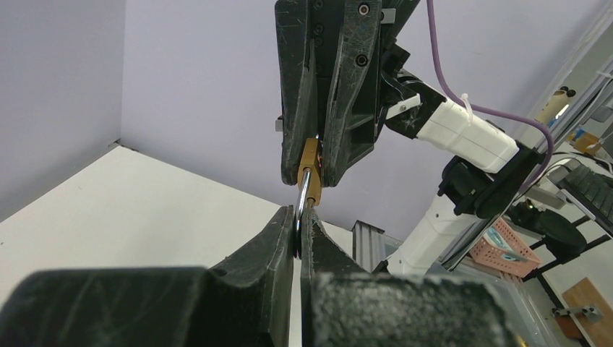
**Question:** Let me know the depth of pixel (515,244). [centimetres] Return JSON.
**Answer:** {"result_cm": 107.1}

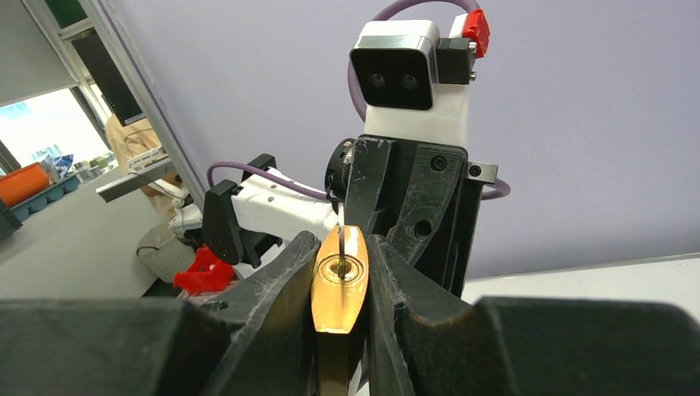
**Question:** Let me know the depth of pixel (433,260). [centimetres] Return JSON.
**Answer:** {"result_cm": 18.1}

